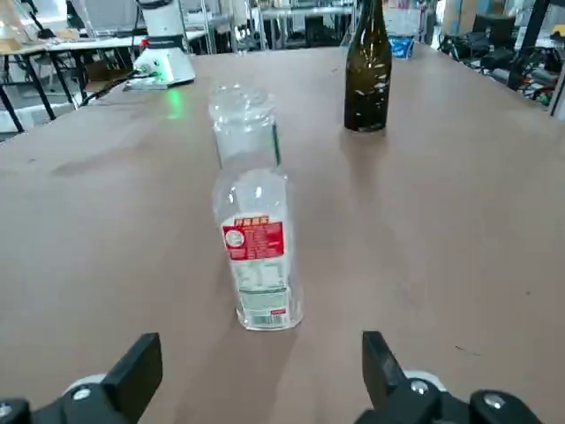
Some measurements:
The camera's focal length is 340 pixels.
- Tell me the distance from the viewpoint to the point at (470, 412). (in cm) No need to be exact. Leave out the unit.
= 9
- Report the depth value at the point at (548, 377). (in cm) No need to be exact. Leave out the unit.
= 25
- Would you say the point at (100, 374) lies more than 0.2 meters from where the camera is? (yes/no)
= Yes.
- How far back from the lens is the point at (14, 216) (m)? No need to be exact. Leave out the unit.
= 0.48
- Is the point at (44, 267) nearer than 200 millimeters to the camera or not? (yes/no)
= No.
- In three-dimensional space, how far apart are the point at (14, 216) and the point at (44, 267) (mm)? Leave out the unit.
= 159
